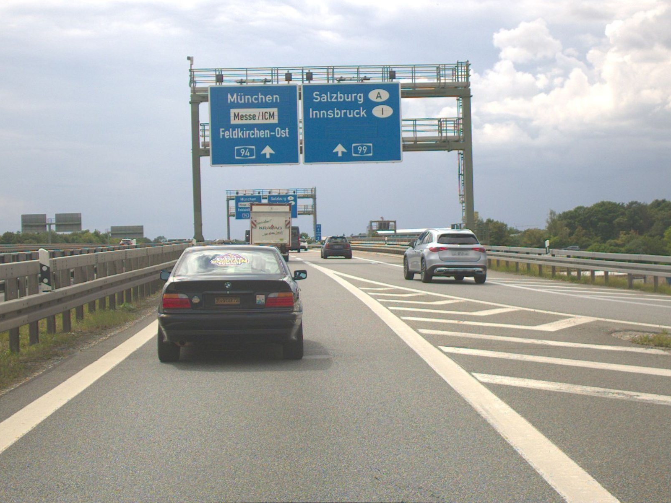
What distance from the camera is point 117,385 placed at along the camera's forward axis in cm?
1444

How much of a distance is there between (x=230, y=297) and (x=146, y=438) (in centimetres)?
430

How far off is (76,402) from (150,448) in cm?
295

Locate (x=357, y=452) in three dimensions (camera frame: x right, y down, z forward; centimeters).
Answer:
(16, 139, 1004)

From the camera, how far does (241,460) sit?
976 cm

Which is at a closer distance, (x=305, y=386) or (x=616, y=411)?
(x=616, y=411)

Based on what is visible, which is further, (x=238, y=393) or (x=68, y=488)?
(x=238, y=393)

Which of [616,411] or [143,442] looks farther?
[616,411]

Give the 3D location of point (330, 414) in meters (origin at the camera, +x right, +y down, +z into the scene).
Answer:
(-0.04, 1.36, 12.06)

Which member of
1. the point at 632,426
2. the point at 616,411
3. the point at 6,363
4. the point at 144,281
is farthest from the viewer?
the point at 144,281

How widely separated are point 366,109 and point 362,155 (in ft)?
8.05

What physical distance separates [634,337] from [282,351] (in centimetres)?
724

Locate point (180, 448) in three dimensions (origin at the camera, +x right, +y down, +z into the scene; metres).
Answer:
(-1.10, 1.39, 10.19)

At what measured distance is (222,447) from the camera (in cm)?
1027

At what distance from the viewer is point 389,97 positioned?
76.5m

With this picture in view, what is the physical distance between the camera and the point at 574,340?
19912mm

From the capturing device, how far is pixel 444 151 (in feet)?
253

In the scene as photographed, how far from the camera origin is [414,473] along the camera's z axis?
9.31 metres

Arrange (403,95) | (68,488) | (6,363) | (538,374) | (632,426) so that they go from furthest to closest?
1. (403,95)
2. (6,363)
3. (538,374)
4. (632,426)
5. (68,488)

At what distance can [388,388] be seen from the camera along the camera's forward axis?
46.0 feet

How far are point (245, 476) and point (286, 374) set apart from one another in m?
6.28

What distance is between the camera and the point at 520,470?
9287 millimetres

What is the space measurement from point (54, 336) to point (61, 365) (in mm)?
3816
